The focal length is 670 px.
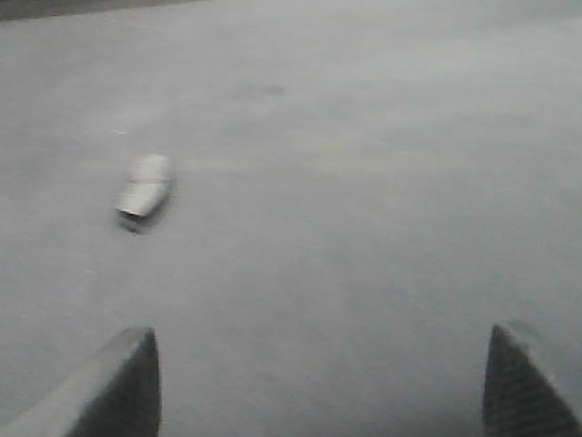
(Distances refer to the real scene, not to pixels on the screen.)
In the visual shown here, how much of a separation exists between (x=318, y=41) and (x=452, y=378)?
25.09 inches

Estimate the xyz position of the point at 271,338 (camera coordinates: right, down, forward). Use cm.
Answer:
(-1.4, 8.6, 47.9)

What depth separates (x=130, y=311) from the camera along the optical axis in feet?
1.687

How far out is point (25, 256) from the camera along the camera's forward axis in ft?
1.906

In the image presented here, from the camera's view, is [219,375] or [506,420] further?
[219,375]

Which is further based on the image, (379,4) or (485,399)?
(379,4)

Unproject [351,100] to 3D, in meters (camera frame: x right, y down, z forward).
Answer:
(0.070, -0.138, 0.776)

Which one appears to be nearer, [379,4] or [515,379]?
[515,379]

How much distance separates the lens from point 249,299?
0.513m

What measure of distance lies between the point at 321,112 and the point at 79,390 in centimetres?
67.9

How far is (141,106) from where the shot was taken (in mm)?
802

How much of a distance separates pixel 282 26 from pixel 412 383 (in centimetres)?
71.6

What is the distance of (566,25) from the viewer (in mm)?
922

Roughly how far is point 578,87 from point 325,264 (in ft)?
1.392

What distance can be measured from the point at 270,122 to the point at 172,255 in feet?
0.781

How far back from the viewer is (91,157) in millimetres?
711

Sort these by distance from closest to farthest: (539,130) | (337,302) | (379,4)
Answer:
(337,302) → (539,130) → (379,4)

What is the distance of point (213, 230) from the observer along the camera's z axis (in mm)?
590

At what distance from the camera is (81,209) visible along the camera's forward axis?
634 millimetres

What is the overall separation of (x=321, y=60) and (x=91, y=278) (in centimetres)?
46.1

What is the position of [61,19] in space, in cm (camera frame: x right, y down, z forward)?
(-36.1, -31.5, 107.8)

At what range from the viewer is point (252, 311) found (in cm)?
50.3

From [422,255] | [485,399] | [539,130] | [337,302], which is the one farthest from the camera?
[539,130]
